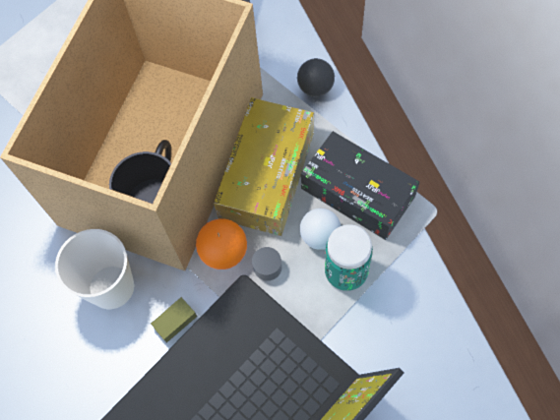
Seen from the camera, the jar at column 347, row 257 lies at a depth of 98 centimetres.
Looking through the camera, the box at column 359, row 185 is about 107 centimetres away.
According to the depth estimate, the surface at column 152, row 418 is 100 centimetres from the camera.
